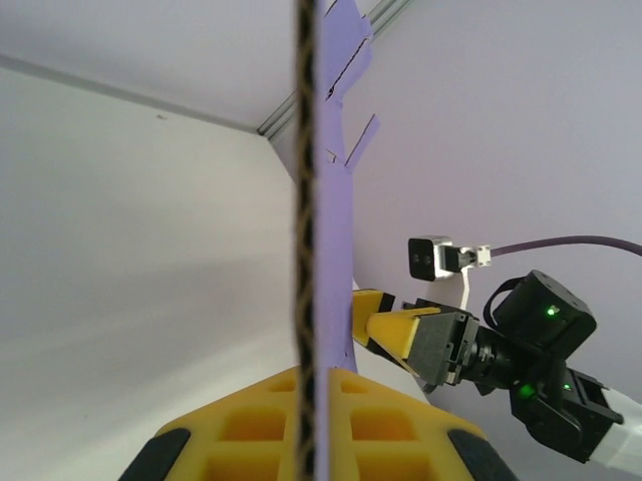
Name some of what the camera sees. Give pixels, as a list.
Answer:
- sheet (336, 199)

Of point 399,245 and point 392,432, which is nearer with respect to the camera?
point 392,432

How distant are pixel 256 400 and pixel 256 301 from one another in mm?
495

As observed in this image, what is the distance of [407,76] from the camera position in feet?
2.493

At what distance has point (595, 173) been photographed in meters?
0.624

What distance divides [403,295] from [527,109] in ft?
1.326

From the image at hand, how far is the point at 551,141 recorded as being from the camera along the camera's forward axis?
0.650m

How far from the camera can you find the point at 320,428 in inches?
2.52

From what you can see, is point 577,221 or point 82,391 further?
point 577,221

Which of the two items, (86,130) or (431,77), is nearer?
(86,130)

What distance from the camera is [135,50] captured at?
58.1 centimetres

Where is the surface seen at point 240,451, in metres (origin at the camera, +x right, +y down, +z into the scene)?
(-0.012, 0.031, 0.058)

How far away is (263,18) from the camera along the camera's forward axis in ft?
2.149

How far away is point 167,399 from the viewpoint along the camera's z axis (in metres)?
0.378

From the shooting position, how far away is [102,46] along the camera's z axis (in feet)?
1.801

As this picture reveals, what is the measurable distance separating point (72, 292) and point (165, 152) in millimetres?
297

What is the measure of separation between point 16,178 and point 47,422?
24.7 cm

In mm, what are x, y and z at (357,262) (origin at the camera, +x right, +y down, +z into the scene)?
(86, 46, 851)
